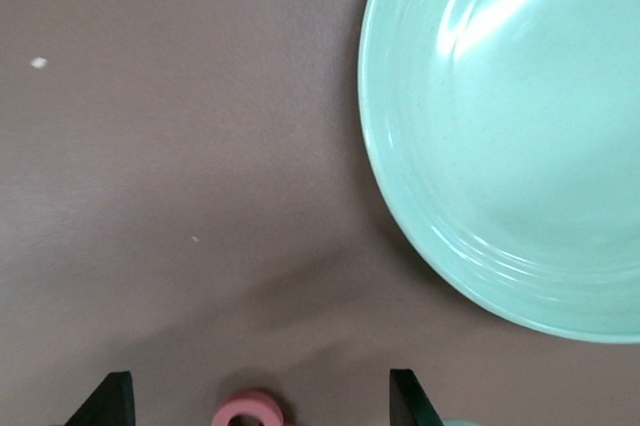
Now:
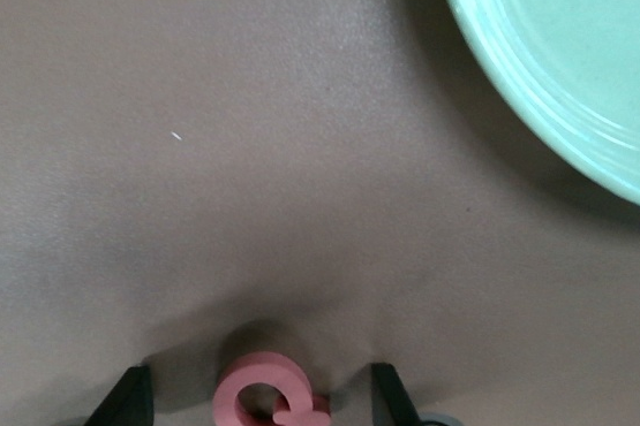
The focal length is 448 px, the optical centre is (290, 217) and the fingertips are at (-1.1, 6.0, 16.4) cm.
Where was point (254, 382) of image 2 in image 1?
[243, 411]
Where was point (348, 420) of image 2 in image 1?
out of view
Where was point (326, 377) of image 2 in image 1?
[294, 410]
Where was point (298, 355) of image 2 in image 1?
[274, 394]
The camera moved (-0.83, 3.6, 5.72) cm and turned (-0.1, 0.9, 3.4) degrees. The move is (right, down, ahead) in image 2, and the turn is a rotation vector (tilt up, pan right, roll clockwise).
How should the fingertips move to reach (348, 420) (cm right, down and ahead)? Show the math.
In image 1: out of view, so can't triangulate
Estimated depth ~ 15.2 cm
Right of the camera = (x - centre x) * depth / focal length = (348 - 290) * 15.2 / 448 = 2.0 cm
Down from the camera = (y - centre y) * depth / focal length = (420 - 217) * 15.2 / 448 = 6.9 cm
Offset = (right, down, depth) - fingertips = (2.0, 6.9, 15.2) - (-1.1, 6.0, 16.4) = (3.1, 0.9, -1.2) cm
Between the fingers? maybe
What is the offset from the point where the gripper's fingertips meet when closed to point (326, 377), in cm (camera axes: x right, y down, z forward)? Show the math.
In image 1: (294, 410)
Lens distortion: small
Without the rotation = (294, 410) rotated by (0.1, -0.9, -3.4) degrees = (298, 409)
Parallax in y = 409 - 377 = 32 px
Pixels from centre = 409 - 217 = 192 px
Depth = (focal length * move down - pixels from centre * move ahead) / parallax = (448 * 3.6 - 192 * 5.72) / 32 = (1612.8 - 1098.24) / 32 = 514.56 / 32 = 16.1 cm
Right of the camera = (x - centre x) * depth / focal length = (326 - 290) * 16.1 / 448 = 1.3 cm
Down from the camera = (y - centre y) * depth / focal length = (377 - 217) * 16.1 / 448 = 5.8 cm
Offset = (right, down, depth) - fingertips = (1.3, 5.8, 16.1) - (-1.1, 6.0, 16.4) = (2.4, -0.2, -0.3) cm
Between the fingers? maybe
